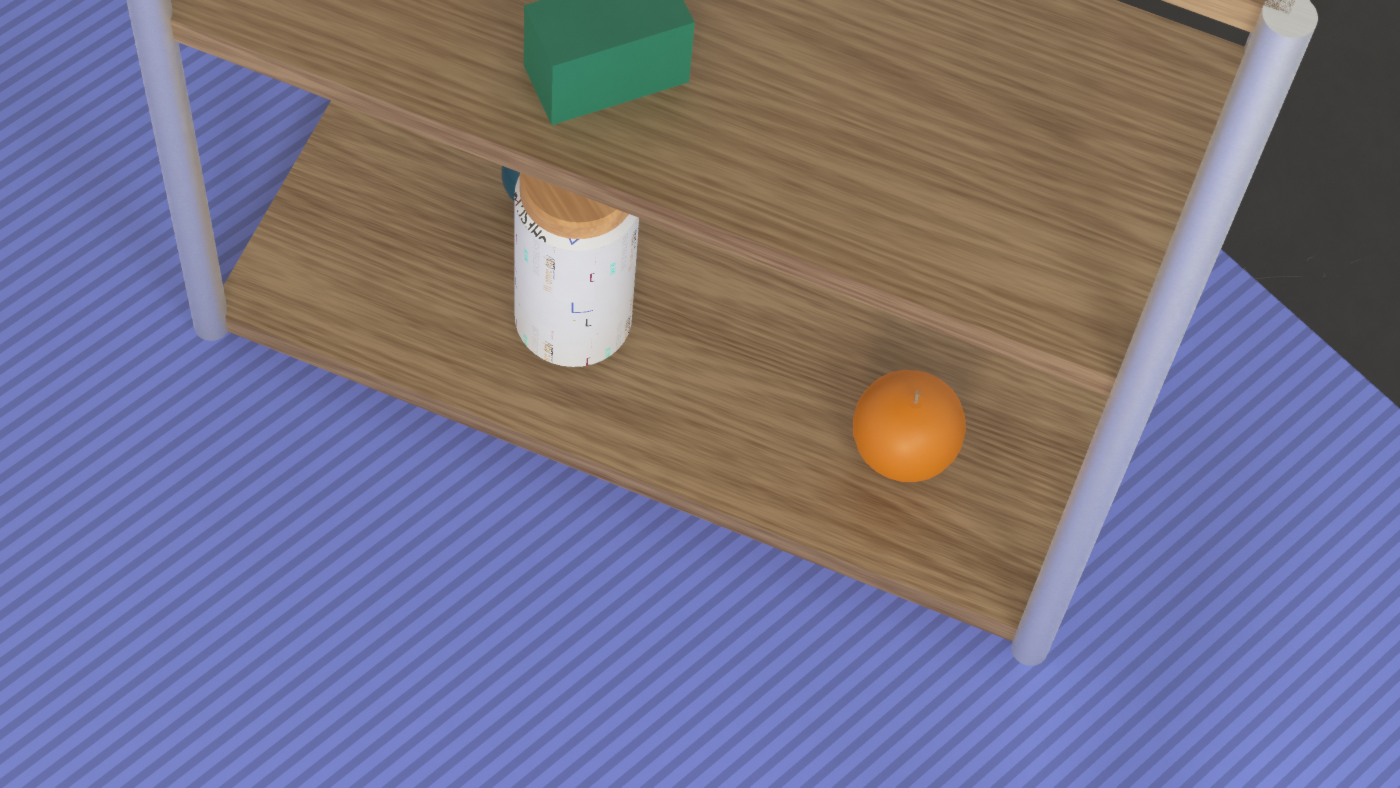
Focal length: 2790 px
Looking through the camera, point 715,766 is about 1.45 meters away.
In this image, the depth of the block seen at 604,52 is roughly 1.25 meters.
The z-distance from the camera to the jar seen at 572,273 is 1.45 meters.
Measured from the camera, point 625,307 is 1.51 meters away.
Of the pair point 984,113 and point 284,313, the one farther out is point 284,313.
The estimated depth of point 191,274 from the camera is 1.49 meters.
